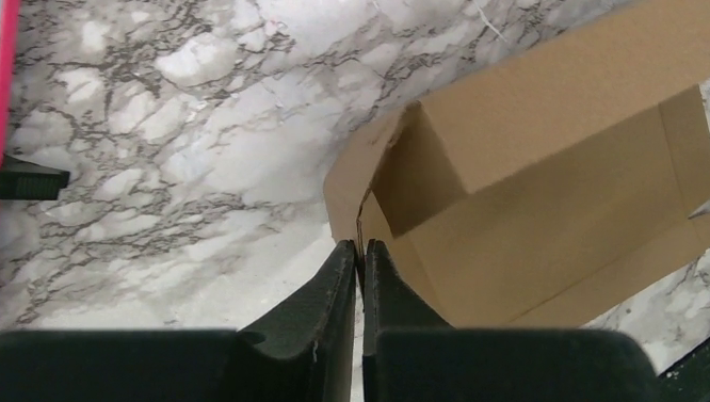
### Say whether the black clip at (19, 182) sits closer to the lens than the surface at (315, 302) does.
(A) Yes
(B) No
B

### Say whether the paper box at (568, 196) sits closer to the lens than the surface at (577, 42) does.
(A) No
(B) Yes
A

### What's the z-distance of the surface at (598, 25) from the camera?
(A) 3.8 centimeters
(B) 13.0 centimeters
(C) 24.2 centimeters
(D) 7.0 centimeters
B

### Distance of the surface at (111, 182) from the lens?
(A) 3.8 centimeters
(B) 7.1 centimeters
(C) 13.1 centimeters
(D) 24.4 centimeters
D

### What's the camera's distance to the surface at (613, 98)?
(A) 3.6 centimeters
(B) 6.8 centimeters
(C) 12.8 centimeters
C

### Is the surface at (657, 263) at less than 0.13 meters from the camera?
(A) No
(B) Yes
A

